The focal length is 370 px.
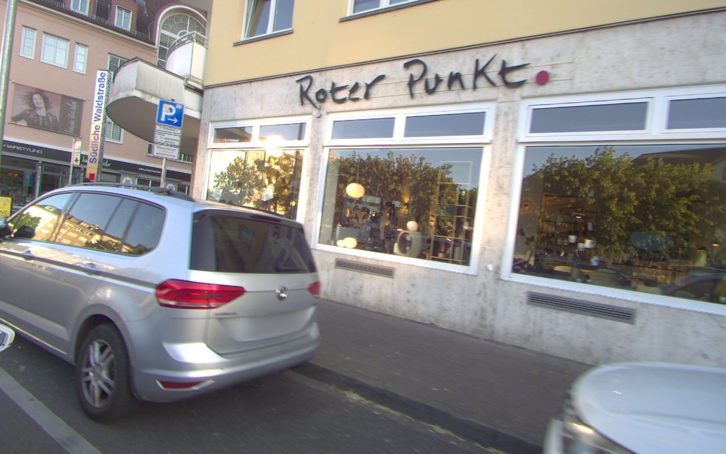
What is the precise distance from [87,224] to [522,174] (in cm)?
527

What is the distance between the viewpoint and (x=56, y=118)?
21.0 metres

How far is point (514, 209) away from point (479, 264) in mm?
944

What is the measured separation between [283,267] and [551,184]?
43.0 feet

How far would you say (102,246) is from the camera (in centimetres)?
285

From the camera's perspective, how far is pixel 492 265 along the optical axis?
18.4ft

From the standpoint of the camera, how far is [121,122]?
11090mm

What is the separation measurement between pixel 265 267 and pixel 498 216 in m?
3.85

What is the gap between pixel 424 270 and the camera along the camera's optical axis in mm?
6133

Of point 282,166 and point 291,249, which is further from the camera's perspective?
point 282,166

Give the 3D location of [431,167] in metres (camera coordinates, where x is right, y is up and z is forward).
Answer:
(2.15, 2.16, 11.96)

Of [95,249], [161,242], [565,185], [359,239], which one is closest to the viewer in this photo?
[161,242]

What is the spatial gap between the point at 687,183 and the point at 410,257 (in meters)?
9.14

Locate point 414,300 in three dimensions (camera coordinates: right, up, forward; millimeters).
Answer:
(825, -1005, 6197)

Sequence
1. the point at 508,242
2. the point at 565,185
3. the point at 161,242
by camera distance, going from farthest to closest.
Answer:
the point at 565,185
the point at 508,242
the point at 161,242

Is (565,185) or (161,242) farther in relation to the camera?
(565,185)

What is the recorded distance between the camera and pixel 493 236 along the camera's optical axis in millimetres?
5623

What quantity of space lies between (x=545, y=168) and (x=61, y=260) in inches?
415

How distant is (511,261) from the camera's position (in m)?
5.50

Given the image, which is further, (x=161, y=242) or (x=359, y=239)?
(x=359, y=239)

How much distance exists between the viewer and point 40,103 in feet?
67.4

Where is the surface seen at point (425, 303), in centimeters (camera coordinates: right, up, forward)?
(99, -105, 609)

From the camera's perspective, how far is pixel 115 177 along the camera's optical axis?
23167mm
